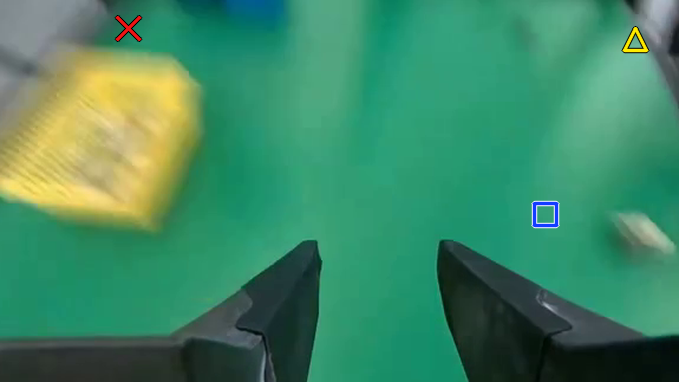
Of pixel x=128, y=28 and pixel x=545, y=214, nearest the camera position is pixel x=545, y=214.
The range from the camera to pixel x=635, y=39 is 0.533 m.
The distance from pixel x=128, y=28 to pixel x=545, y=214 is 0.569 m.
